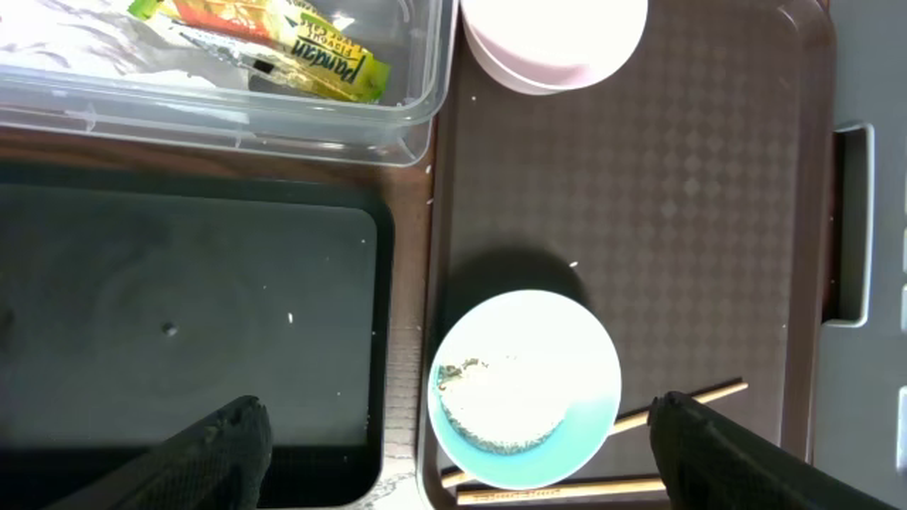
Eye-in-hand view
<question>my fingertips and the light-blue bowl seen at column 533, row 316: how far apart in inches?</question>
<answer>8.6 inches.</answer>
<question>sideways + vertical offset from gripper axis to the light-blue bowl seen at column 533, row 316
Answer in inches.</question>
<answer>2.0 inches to the right, then 3.9 inches down.</answer>
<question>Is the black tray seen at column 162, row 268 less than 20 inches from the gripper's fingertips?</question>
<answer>Yes.</answer>
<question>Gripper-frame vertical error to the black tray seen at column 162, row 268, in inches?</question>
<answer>2.4 inches down.</answer>
